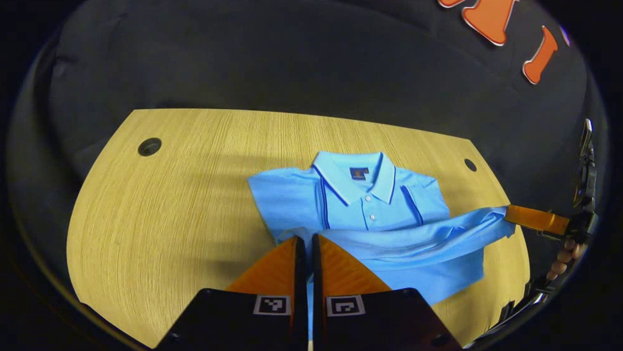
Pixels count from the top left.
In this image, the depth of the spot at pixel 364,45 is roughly 303 millimeters.
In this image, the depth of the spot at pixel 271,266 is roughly 104 millimeters.
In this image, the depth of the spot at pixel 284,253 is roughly 120 millimeters.
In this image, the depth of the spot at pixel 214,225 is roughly 267 millimeters.
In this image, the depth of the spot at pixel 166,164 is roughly 314 millimeters.
